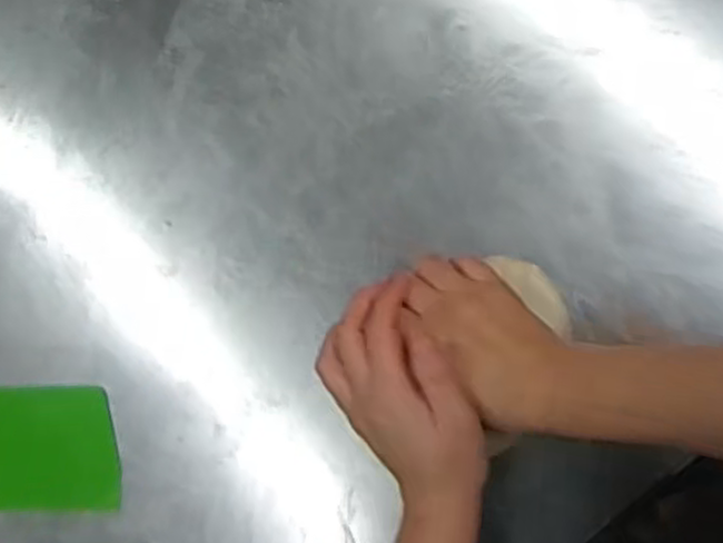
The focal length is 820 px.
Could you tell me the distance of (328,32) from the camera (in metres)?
0.605

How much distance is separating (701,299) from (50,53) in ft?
1.723

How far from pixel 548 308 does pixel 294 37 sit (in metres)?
0.275

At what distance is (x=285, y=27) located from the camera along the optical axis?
60.8cm

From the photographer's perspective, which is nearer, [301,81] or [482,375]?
[482,375]

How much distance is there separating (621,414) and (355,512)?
229mm

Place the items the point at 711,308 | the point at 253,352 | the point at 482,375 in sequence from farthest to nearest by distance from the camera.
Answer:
the point at 253,352 → the point at 711,308 → the point at 482,375

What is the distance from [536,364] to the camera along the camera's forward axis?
18.93 inches

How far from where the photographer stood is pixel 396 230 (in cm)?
60.1

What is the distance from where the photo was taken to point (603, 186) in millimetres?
574

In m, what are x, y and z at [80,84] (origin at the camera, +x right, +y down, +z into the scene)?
(-0.225, -0.150, 0.634)

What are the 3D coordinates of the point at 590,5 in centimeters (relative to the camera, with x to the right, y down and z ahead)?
(16.8, -19.6, 58.6)

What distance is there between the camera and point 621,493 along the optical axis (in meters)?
0.583

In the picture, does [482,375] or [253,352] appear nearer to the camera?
[482,375]

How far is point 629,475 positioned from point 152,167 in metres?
0.410

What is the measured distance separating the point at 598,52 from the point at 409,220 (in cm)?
18.3

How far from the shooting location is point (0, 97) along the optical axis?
0.643 m

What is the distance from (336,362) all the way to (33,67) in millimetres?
353

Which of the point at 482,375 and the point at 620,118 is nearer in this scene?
the point at 482,375

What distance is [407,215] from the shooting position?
0.601m

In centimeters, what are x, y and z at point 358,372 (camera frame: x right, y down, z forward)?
(-0.2, 6.0, 50.5)

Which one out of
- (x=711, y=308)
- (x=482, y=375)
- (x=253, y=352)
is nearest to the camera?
(x=482, y=375)

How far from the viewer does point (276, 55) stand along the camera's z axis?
612 mm
